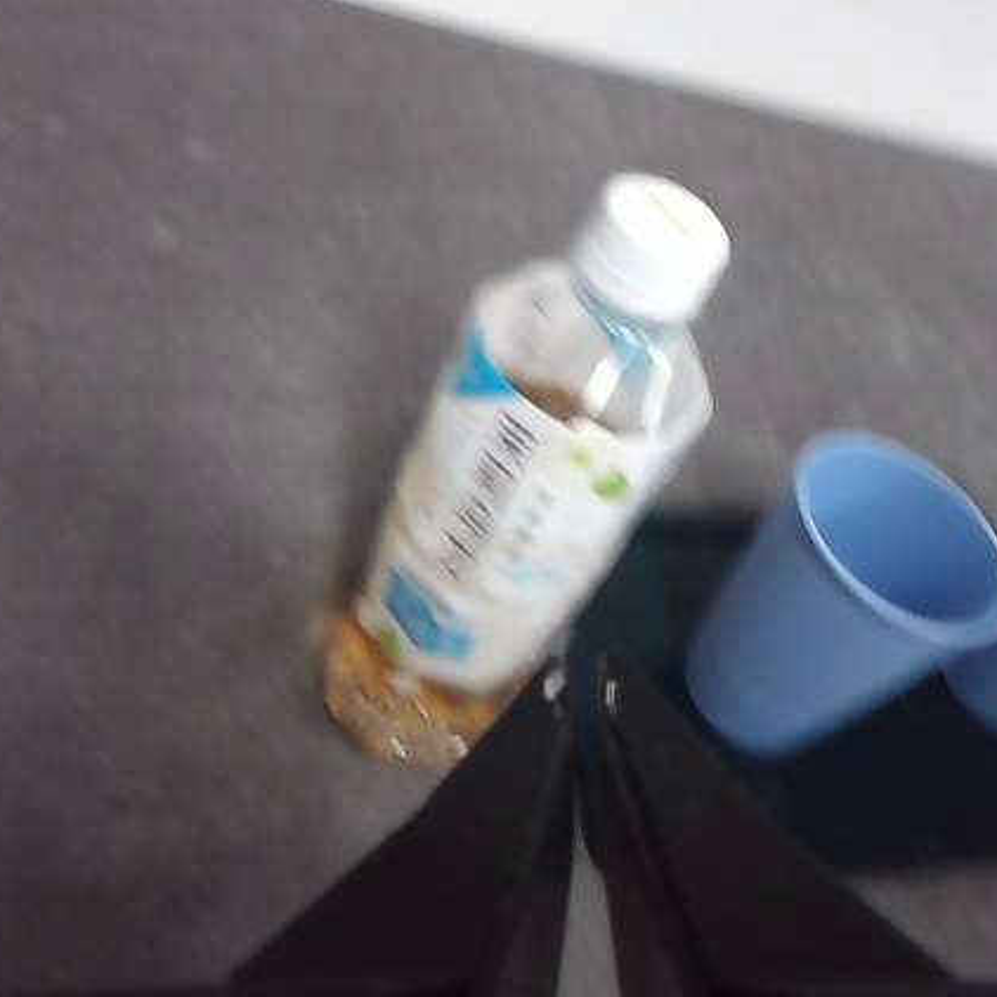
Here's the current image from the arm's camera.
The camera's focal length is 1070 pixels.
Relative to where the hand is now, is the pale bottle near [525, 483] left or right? left
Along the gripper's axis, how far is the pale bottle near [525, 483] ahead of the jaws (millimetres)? 138
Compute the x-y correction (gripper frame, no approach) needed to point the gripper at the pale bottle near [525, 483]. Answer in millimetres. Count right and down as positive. [-16, 33]
